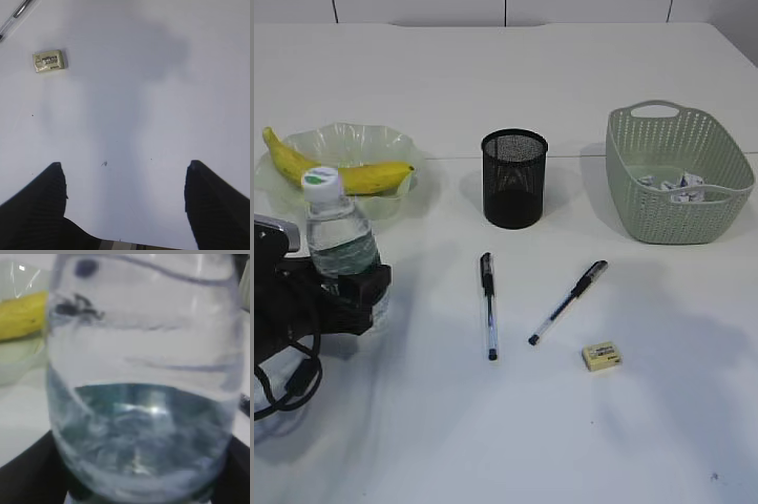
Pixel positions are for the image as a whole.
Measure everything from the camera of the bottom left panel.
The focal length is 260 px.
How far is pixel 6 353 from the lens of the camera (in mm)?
265

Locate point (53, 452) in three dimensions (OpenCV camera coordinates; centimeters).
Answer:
(-2.5, 2.6, 9.4)

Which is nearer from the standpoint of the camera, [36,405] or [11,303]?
[36,405]

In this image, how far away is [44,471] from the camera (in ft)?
0.279

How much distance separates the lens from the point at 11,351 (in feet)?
0.879

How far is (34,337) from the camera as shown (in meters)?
0.291

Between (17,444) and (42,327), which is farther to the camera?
(42,327)

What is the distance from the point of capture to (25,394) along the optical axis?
19.6cm

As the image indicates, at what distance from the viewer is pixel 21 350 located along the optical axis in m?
0.271

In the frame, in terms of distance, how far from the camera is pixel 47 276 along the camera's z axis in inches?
13.38

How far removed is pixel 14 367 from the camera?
21.7cm

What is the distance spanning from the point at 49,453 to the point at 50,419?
0.094 m

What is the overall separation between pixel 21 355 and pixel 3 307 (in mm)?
53

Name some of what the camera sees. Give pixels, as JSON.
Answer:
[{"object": "bottle", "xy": [143, 384]}]

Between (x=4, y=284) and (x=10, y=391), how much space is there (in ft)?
0.606

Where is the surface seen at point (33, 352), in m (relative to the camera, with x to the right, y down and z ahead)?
(-0.095, -0.027, 0.269)

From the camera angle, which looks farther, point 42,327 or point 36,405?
point 42,327

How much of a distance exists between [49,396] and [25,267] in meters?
0.220
